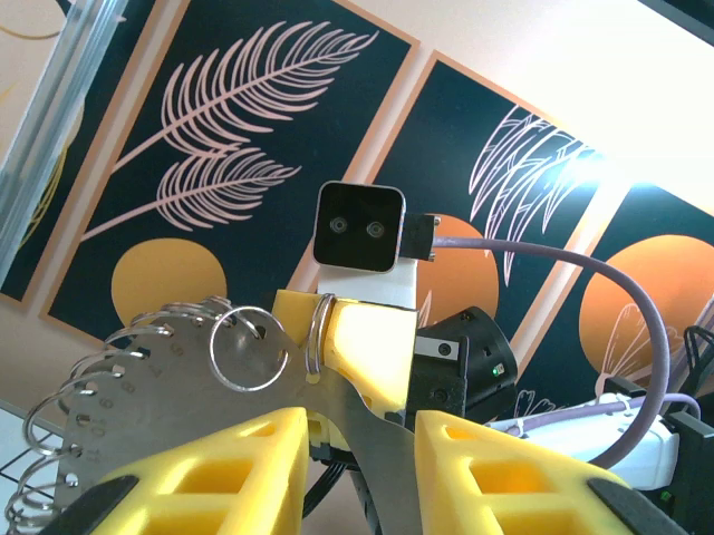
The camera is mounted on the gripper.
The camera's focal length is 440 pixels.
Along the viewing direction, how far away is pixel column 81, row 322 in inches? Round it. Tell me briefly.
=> The z-distance from the camera to pixel column 81, row 322 is 27 in.
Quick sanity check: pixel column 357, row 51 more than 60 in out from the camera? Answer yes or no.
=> No.
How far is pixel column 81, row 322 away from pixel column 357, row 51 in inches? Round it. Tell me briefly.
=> The Euclidean distance from pixel column 81, row 322 to pixel column 357, row 51 measures 23 in.
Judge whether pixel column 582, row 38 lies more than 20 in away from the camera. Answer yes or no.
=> Yes.
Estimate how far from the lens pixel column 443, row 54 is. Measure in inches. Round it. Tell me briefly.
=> The camera is separated from pixel column 443, row 54 by 25 in.
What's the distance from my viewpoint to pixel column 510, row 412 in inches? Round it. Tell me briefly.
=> The estimated depth of pixel column 510, row 412 from the camera is 28 in.
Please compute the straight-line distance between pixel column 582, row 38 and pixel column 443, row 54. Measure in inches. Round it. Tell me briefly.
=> Measured in 3D, the distance from pixel column 582, row 38 to pixel column 443, row 54 is 8 in.
